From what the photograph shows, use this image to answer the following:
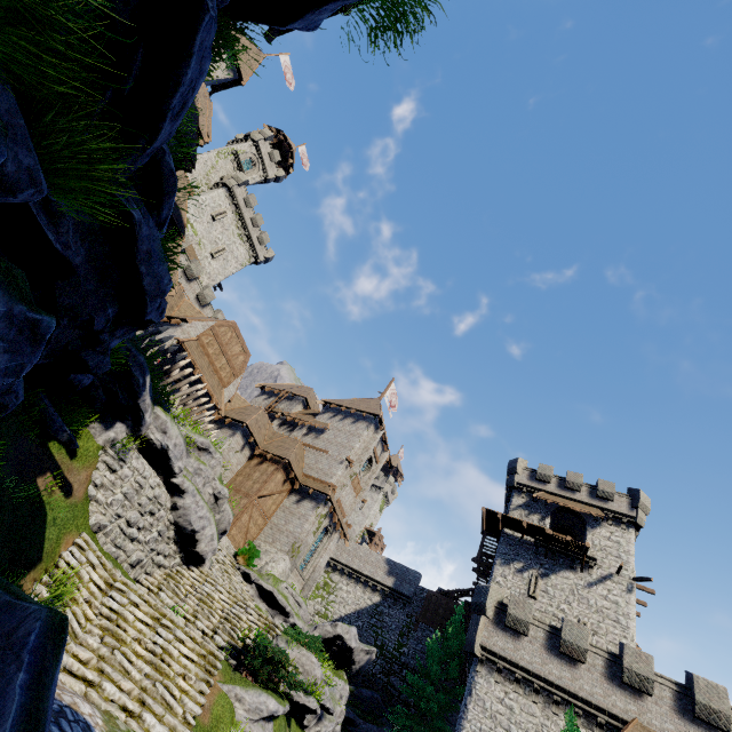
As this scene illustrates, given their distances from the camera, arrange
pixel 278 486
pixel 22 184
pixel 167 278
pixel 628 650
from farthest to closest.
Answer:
1. pixel 278 486
2. pixel 628 650
3. pixel 167 278
4. pixel 22 184

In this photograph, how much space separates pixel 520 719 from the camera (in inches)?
768

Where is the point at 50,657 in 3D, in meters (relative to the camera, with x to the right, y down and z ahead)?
(-3.57, 3.30, 4.15)

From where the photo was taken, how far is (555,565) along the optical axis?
98.3 ft

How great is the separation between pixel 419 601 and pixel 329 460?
59.7 feet

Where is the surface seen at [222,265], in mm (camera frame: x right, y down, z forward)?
(-18641, -12997, 47531)

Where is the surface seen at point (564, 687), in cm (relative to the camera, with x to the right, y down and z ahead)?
(1077, 1747, 1986)

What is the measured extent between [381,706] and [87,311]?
125ft

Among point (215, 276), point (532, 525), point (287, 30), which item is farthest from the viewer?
point (215, 276)

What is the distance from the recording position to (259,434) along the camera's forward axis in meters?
29.9

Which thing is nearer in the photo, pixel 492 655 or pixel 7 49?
pixel 7 49

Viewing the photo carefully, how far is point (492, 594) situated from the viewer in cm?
2377

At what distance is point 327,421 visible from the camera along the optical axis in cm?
3575

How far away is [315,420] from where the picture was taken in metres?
36.1

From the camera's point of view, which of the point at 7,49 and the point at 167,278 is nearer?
the point at 7,49

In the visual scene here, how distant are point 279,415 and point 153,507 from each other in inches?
935

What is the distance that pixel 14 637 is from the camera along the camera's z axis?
4.07 meters

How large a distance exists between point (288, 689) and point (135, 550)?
7210 mm

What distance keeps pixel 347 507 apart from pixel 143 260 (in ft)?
98.0

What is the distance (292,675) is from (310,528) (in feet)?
50.7

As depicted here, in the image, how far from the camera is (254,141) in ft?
169

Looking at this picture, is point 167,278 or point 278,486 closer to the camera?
point 167,278

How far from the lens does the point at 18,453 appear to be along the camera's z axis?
26.6 feet
